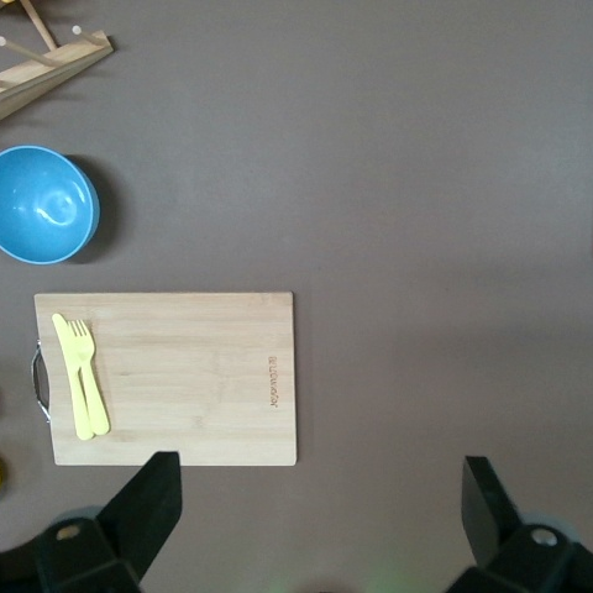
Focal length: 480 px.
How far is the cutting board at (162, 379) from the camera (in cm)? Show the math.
Real span ≈ 32.3 cm
Edge pixels: (48, 379), (294, 379)
Span in pixels = 294 − 48 = 246 px
Distance from the camera = focal length × real span / span in pixels = 480 × 32.3 / 246 = 63.0 cm
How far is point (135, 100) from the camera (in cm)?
57.7
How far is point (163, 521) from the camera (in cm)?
13.8
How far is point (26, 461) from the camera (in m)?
0.66
